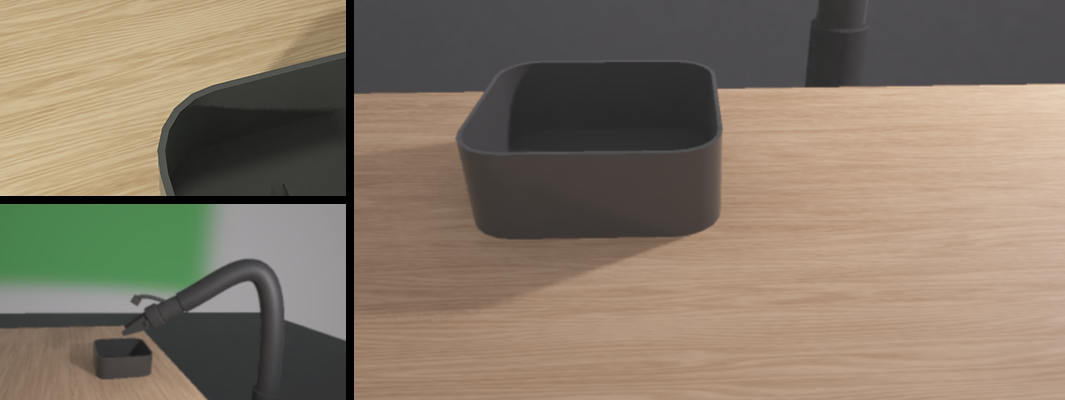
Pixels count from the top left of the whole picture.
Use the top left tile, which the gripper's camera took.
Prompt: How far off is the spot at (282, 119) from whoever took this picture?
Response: About 29.4 cm.

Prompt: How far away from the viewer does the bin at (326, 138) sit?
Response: About 29.9 cm.

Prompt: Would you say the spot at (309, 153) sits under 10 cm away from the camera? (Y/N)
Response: N.

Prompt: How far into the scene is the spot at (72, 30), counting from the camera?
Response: About 35.0 cm.

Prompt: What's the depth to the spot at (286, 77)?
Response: About 24.0 cm.

